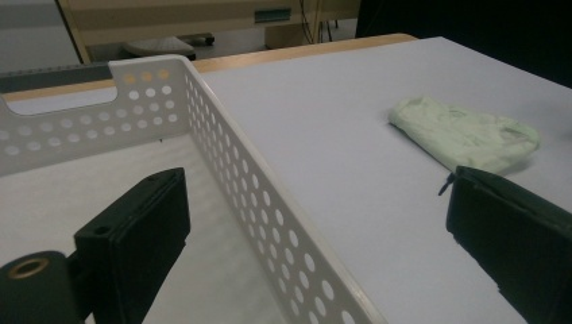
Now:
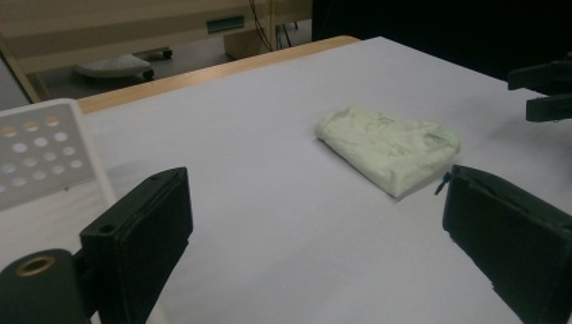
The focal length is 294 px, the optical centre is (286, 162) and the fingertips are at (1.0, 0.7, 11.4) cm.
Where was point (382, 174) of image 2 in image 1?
[459, 161]
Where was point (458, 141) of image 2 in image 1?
[538, 137]
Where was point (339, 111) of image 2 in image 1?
[413, 99]
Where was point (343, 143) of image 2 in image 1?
[419, 128]
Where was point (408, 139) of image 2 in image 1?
[483, 132]
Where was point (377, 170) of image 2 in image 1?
[453, 157]
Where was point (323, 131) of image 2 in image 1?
[397, 116]
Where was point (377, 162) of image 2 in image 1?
[453, 149]
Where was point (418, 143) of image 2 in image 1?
[495, 136]
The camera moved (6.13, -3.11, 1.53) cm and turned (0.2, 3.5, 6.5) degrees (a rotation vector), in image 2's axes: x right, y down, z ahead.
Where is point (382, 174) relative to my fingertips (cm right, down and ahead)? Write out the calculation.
In image 1: (459, 161)
Lens distortion: small
With the camera's turn undone = (459, 161) rotated by (-0.2, -3.5, -6.5) degrees = (435, 144)
Parallax in x = 435 − 382 = 53 px
Pixels from centre = 435 − 286 = 149 px
Depth = (focal length × move right − pixels from centre × move ahead) ÷ parallax = (294 × 6.13 − 149 × 1.53) ÷ 53 = (1802.22 − 227.97) ÷ 53 = 1574.25 ÷ 53 = 29.7 cm
Right of the camera = (x − centre x) × depth ÷ focal length = (382 − 286) × 29.7 ÷ 294 = 9.7 cm
Down from the camera = (y − centre y) × depth ÷ focal length = (174 − 162) × 29.7 ÷ 294 = 1.2 cm
Offset = (right, down, depth) − fingertips = (9.7, 1.2, 29.7) − (1.0, 0.7, 11.4) = (8.7, 0.5, 18.3) cm
Between the fingers? no
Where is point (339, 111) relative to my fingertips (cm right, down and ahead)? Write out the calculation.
In image 1: (413, 99)
Lens distortion: small
With the camera's turn undone = (413, 99) rotated by (-0.2, -3.5, -6.5) degrees = (385, 89)
Parallax in x = 385 − 339 = 46 px
Pixels from centre = 385 − 286 = 99 px
Depth = (focal length × move right − pixels from centre × move ahead) ÷ parallax = (294 × 6.13 − 99 × 1.53) ÷ 46 = (1802.22 − 151.47) ÷ 46 = 1650.75 ÷ 46 = 35.9 cm
Right of the camera = (x − centre x) × depth ÷ focal length = (339 − 286) × 35.9 ÷ 294 = 6.5 cm
Down from the camera = (y − centre y) × depth ÷ focal length = (111 − 162) × 35.9 ÷ 294 = -6.2 cm
Offset = (right, down, depth) − fingertips = (6.5, -6.2, 35.9) − (1.0, 0.7, 11.4) = (5.5, -6.9, 24.5) cm
Between the fingers? no
